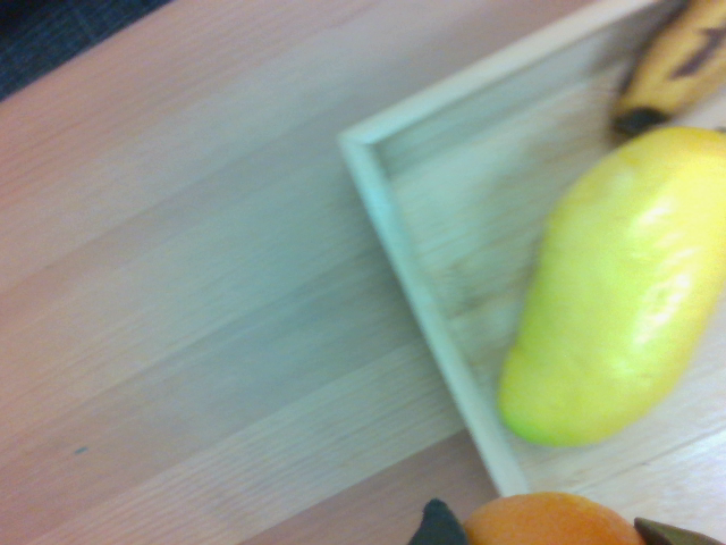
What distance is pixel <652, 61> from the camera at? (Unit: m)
0.238

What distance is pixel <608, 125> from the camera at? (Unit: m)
0.262

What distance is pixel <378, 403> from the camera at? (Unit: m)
0.285

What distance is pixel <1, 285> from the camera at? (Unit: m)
0.288

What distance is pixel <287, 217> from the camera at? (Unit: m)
0.281

